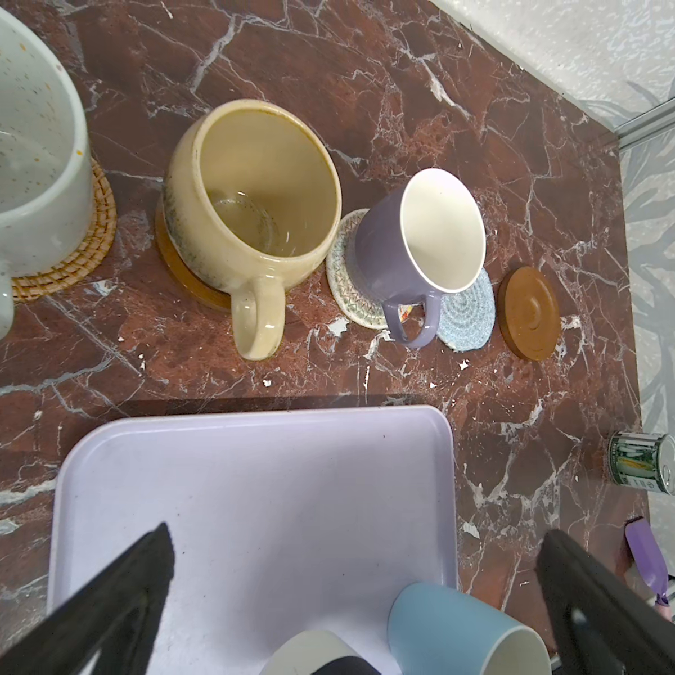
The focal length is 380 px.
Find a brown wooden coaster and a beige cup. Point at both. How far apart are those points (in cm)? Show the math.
Brown wooden coaster: pixel (530, 324), depth ≈ 46.7 cm
Beige cup: pixel (252, 188), depth ≈ 27.5 cm
Difference across the image ≈ 30.5 cm
Depth difference = 46.7 - 27.5 = 19.2 cm
Total distance = sqrt(difference across the image^2 + depth difference^2) = sqrt(30.5^2 + 19.2^2) = 36.0 cm
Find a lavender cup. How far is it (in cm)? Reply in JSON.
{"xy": [399, 247], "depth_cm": 26.5}
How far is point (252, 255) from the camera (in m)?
0.197
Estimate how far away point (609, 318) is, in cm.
59.0
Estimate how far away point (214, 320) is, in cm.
27.7
